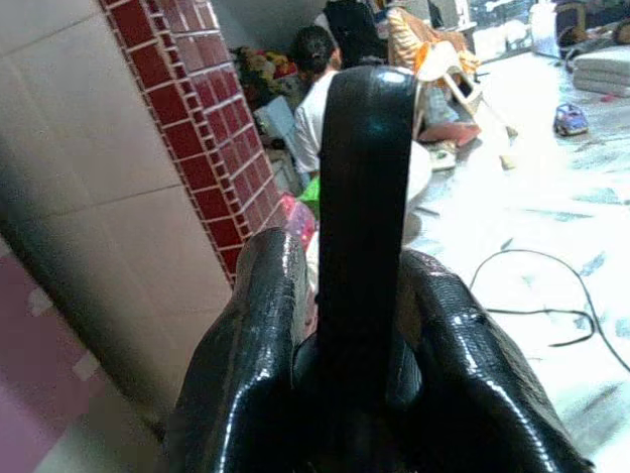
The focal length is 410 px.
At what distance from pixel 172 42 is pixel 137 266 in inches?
15.82

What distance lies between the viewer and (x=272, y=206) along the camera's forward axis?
29.28 inches

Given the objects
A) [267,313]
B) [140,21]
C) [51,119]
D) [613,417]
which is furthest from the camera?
[613,417]

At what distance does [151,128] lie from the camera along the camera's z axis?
591mm

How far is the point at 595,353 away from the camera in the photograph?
100.5cm

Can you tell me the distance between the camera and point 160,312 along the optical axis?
79.6 cm

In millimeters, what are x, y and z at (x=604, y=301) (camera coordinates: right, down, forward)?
(803, 179, 1133)

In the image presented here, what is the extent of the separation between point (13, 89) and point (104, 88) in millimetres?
159

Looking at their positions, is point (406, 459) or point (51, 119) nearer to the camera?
point (406, 459)

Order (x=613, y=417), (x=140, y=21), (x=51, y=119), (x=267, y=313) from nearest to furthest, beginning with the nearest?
(x=267, y=313)
(x=140, y=21)
(x=51, y=119)
(x=613, y=417)

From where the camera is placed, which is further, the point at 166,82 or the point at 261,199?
the point at 261,199

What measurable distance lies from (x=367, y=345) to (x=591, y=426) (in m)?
1.064

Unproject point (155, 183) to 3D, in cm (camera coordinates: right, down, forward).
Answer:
(-24.9, -8.4, 64.0)

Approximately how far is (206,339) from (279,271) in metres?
0.017

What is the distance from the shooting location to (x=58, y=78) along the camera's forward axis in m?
0.588

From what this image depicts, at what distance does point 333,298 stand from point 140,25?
573 mm

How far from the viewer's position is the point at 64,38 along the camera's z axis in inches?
21.88

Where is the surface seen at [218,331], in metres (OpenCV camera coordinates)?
(-0.015, 0.015, 0.063)

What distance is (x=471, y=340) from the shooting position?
0.060m

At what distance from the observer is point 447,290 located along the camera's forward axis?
69 mm

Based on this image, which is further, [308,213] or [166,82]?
[308,213]

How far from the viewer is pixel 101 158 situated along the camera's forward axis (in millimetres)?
643
